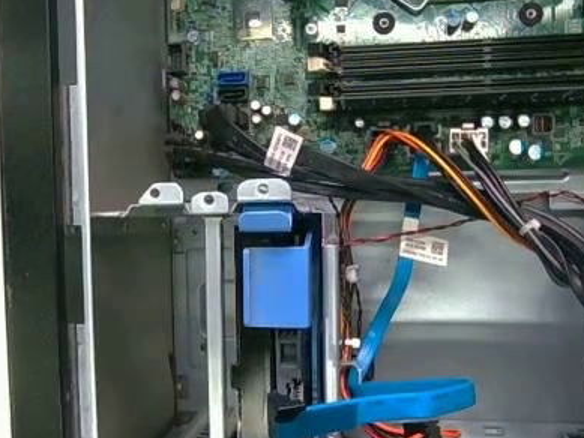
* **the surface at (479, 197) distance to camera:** 26.9 cm
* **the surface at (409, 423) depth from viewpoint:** 20.8 cm
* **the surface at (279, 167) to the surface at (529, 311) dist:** 17.3 cm
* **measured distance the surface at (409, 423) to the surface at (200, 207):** 10.5 cm
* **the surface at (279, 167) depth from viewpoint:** 26.9 cm
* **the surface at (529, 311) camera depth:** 33.8 cm
